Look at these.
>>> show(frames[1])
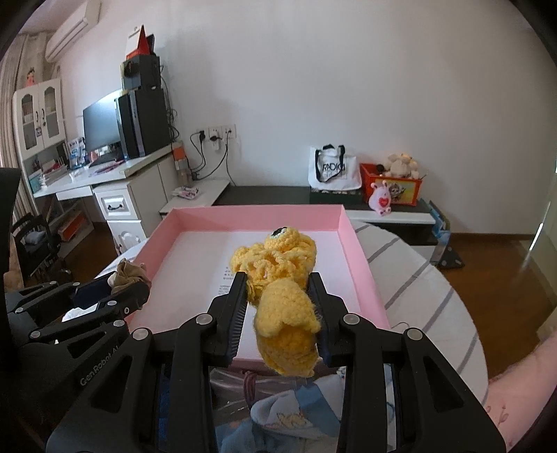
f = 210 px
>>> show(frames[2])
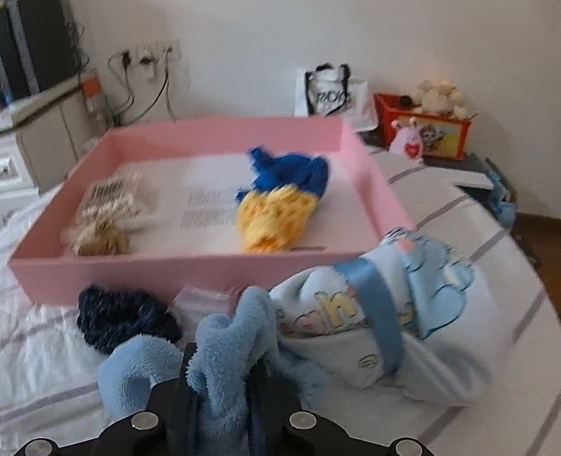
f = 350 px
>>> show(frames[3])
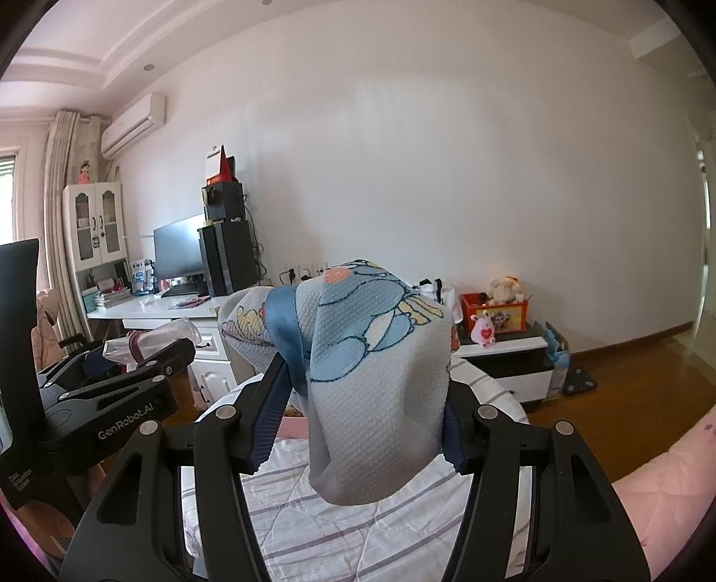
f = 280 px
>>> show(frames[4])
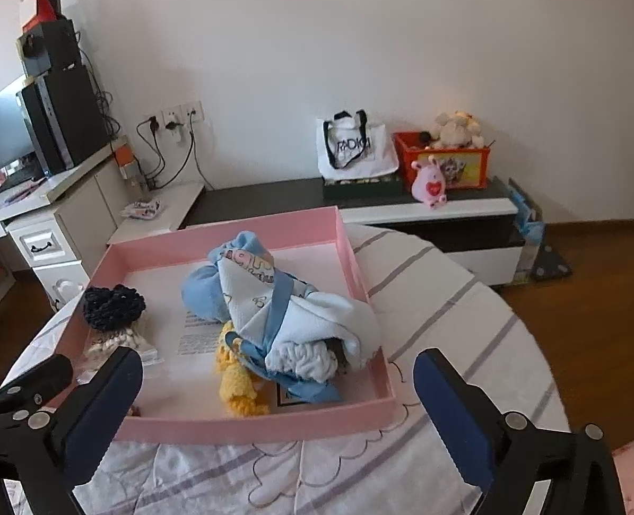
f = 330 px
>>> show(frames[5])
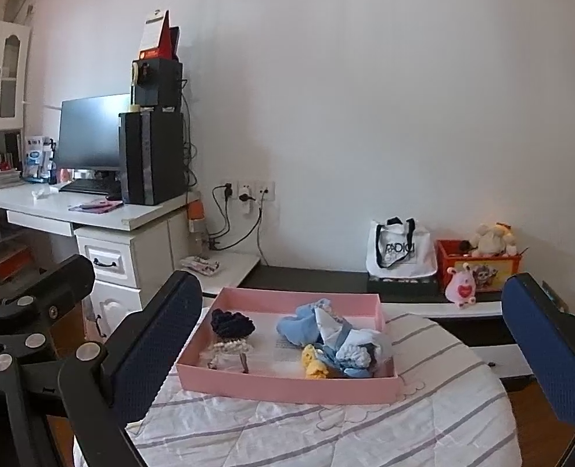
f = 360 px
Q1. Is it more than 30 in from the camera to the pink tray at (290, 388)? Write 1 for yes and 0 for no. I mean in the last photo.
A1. 0

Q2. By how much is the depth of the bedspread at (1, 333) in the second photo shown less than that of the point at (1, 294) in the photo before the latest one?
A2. 55.0 in

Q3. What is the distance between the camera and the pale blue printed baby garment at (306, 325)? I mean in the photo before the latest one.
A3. approx. 7.6 in

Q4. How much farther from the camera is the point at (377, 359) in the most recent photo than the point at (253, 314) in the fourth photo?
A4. 9.3 in

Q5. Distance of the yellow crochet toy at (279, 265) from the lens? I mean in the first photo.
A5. approx. 4.6 in

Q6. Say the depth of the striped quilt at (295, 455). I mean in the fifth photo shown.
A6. approx. 14.5 in

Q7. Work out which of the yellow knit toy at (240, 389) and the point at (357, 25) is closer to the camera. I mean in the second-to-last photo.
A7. the yellow knit toy at (240, 389)

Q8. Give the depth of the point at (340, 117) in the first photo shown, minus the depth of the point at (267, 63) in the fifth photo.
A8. -16.0 in

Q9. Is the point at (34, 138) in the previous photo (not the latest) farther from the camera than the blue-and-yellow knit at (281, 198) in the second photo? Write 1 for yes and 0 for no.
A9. 1

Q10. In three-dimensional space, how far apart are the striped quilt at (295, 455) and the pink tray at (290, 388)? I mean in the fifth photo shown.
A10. approx. 4.0 in

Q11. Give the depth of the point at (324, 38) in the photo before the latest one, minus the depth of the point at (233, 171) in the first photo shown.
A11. -12.8 in

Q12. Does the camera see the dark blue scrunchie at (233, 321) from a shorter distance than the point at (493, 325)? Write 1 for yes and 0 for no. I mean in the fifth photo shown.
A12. 1

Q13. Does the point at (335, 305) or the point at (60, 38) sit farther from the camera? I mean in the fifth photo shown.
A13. the point at (60, 38)

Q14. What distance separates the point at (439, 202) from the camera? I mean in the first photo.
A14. approx. 50.9 in

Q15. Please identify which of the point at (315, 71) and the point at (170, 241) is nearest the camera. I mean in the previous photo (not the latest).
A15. the point at (170, 241)

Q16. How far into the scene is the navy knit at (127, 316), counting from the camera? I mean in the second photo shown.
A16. approx. 7.7 in

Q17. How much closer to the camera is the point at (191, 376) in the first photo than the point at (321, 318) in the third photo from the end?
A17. 1.8 in

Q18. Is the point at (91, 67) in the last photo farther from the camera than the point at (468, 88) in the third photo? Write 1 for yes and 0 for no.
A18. 1

